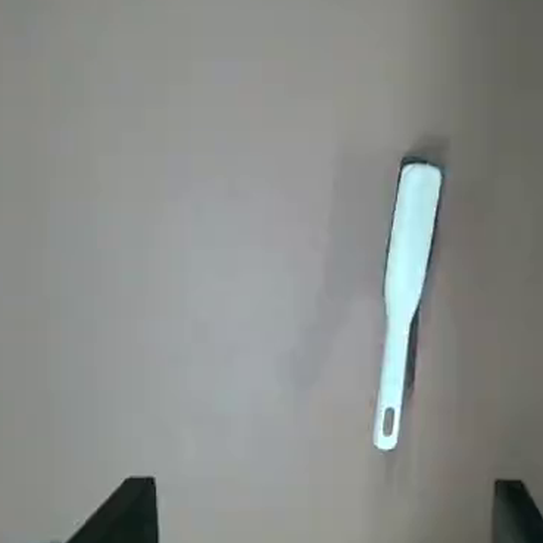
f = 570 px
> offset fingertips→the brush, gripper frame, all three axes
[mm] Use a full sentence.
To land the fingertips on the brush, translate the gripper 44 mm right, 7 mm up and 401 mm forward.
